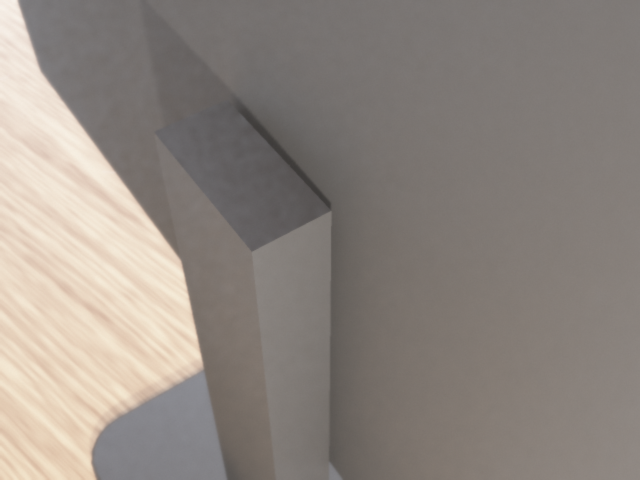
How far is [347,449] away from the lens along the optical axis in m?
0.32

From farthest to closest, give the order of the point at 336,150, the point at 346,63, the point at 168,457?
the point at 168,457
the point at 336,150
the point at 346,63

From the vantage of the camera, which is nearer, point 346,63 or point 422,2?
point 422,2

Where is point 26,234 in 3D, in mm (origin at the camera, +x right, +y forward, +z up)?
(-206, 588, 4)

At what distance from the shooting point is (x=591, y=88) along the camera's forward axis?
0.12m

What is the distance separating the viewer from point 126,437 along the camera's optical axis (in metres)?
0.48

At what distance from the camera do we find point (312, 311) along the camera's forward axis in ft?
0.83

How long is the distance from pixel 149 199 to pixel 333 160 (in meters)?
0.22

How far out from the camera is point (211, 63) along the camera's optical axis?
256 mm

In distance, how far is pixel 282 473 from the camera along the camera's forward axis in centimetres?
32.2

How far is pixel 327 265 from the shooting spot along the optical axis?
9.52 inches

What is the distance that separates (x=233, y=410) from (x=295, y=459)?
0.03 m

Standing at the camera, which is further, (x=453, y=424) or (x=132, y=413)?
(x=132, y=413)

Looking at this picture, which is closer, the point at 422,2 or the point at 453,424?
the point at 422,2

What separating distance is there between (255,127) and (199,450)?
0.27 m

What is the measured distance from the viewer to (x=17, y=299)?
1.810 ft

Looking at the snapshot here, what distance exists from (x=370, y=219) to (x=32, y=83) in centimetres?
55.8

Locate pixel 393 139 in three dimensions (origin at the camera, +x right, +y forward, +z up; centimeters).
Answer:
(1.6, 18.2, 2.2)

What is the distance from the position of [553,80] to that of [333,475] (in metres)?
0.37

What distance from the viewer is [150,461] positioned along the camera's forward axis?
467mm

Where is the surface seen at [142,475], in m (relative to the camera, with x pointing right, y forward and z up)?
(-0.098, 0.462, -0.130)

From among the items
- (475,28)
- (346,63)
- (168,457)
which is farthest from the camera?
(168,457)

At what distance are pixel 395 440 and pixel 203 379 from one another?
252mm
